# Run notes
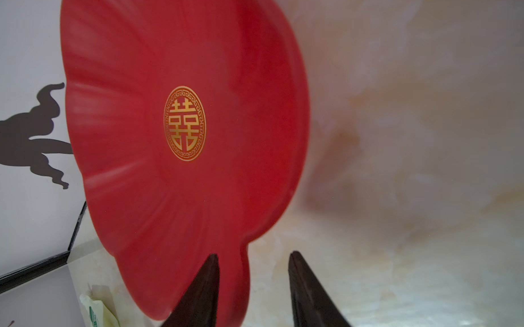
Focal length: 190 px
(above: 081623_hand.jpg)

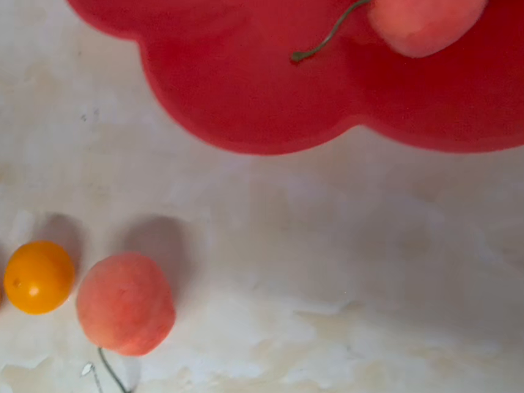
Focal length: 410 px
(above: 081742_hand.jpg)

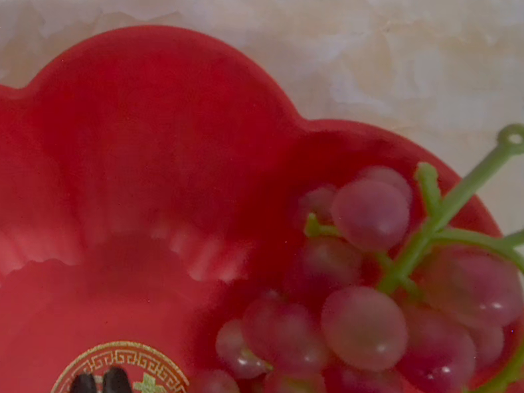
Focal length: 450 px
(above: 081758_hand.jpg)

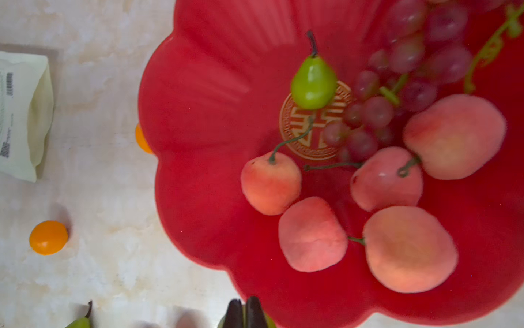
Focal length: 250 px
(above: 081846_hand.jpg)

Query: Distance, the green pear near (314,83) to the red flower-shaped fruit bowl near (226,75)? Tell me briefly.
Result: Best guess: 7.6 cm.
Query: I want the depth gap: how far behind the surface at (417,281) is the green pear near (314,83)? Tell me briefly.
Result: It's 4.4 cm deeper.
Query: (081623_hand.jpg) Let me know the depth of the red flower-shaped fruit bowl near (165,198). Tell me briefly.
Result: That's 17.8 cm.
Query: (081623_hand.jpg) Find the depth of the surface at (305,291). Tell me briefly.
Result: Maybe 7.0 cm.
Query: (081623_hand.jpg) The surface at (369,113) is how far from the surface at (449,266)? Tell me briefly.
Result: About 6.7 cm apart.
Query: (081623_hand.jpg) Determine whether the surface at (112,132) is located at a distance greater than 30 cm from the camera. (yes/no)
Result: No
